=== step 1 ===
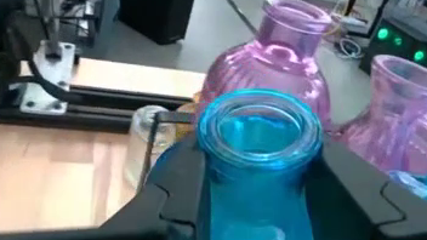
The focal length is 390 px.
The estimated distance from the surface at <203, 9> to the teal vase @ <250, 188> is 3.63 meters.
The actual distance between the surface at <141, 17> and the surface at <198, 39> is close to 0.47 meters.
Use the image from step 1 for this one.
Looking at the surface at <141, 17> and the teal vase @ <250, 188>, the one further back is the surface at <141, 17>.
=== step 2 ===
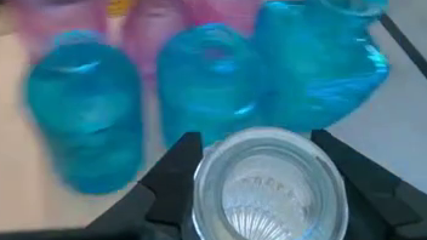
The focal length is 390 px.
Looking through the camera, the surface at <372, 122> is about 1.49 meters away.
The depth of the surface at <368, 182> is 0.08 meters.
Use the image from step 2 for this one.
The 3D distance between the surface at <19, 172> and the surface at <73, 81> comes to 0.27 meters.
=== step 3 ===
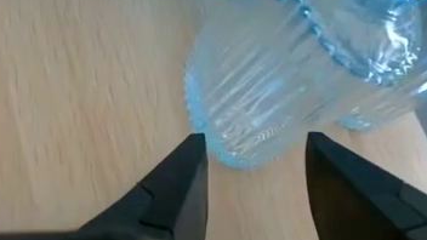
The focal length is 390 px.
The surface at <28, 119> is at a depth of 0.11 meters.
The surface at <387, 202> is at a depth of 0.07 meters.
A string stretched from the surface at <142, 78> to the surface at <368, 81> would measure 0.07 meters.
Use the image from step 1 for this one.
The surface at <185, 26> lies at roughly 2.81 meters from the camera.
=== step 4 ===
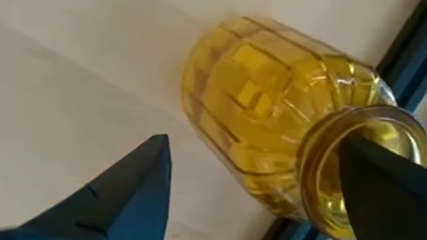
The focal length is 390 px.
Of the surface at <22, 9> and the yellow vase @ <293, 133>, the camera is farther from the surface at <22, 9>.
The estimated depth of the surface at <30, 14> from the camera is 0.17 meters.
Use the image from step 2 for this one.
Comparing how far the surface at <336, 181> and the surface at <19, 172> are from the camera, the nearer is the surface at <336, 181>.
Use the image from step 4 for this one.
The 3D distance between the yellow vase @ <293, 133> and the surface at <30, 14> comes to 0.13 meters.
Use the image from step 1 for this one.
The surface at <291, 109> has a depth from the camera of 0.10 meters.
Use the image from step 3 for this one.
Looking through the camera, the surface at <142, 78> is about 0.14 meters away.
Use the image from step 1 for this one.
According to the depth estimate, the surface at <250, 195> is 0.10 meters from the camera.
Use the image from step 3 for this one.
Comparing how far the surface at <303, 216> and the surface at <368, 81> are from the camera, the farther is the surface at <303, 216>.
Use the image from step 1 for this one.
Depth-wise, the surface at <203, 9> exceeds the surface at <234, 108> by 3.46 meters.
